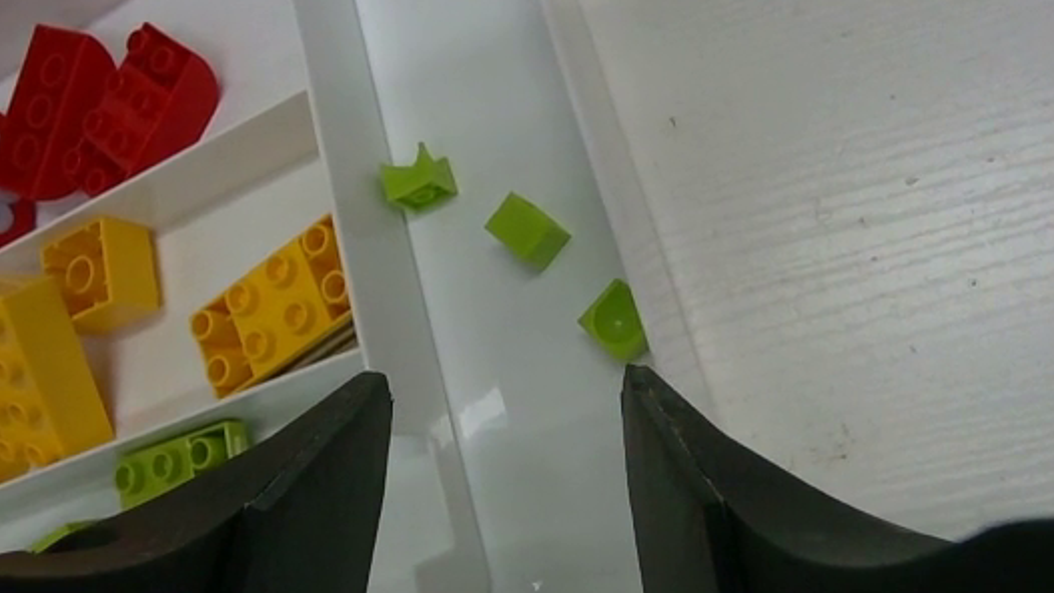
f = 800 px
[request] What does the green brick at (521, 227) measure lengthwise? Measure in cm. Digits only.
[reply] 2
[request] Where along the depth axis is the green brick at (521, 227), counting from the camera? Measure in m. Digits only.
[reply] 0.21
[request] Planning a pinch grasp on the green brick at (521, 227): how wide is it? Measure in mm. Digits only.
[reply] 14
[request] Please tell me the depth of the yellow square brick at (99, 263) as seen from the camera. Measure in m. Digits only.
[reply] 0.27
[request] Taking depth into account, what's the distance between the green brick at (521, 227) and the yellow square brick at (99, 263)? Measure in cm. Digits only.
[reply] 15
